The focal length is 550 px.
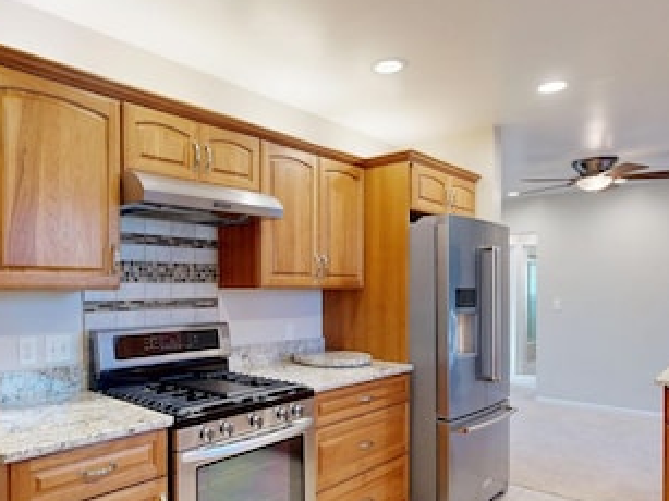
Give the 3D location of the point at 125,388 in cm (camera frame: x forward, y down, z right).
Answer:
(222, 60, -90)

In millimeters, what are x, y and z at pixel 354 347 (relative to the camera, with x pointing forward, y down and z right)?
(3513, 624, 98)

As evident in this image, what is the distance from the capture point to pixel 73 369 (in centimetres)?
217

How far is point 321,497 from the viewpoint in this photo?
2.59 m

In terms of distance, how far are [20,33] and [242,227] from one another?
1.31m

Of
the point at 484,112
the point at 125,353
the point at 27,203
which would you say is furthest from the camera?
the point at 484,112

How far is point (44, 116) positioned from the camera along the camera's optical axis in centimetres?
187

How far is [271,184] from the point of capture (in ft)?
9.29

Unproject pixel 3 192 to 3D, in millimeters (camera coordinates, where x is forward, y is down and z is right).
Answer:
(1747, -198, -1137)

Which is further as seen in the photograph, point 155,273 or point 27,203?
point 155,273

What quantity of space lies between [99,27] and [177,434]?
5.94 feet

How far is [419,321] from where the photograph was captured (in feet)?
10.7

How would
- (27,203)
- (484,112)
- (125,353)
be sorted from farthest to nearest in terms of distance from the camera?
(484,112)
(125,353)
(27,203)

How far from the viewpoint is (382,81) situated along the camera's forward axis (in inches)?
129

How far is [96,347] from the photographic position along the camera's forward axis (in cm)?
221

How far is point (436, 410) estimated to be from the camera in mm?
3188

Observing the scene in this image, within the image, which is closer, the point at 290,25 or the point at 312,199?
the point at 290,25

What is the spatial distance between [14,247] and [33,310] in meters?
0.42

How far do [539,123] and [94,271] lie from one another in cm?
331

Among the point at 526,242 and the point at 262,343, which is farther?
the point at 526,242

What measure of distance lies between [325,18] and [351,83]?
79 cm

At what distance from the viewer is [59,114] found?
6.29ft

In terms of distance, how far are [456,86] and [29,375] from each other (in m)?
2.73
